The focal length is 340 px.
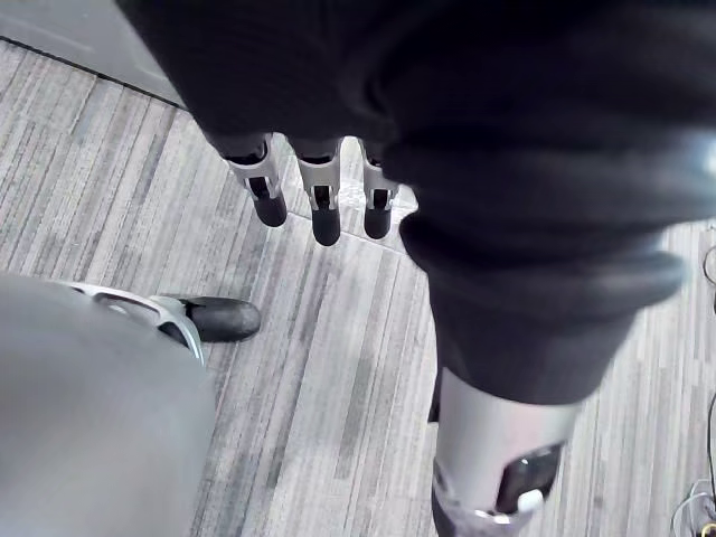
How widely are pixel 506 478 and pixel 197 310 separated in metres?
0.541

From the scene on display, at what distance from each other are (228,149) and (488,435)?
9.6cm

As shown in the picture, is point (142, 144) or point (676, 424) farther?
point (676, 424)

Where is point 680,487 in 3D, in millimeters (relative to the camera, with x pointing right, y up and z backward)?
(914, -599, -977)

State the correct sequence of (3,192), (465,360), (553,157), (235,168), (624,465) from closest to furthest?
1. (553,157)
2. (465,360)
3. (235,168)
4. (3,192)
5. (624,465)

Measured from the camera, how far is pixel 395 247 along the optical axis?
26.91 inches

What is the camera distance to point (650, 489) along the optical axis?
924mm

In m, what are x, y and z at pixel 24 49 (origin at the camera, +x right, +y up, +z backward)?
(-0.522, 0.353, -0.500)

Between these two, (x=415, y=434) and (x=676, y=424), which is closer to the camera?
(x=415, y=434)

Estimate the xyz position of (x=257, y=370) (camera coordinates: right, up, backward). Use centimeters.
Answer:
(-18.4, -15.1, -57.2)

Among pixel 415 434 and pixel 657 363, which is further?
pixel 657 363

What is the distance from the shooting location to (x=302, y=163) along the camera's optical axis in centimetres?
12.7

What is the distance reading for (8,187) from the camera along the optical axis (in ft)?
1.598

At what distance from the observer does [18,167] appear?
49.3 centimetres

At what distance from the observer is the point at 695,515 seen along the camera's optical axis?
3.259 feet

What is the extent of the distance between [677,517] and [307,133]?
4.770ft

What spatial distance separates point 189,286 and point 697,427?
1.455 meters

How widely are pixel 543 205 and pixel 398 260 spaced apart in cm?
63.5

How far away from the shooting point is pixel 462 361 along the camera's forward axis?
0.070m

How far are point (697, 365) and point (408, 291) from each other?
1049mm

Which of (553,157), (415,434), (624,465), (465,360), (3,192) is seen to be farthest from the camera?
(624,465)

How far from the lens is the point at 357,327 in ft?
2.097

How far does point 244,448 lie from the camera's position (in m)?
0.556
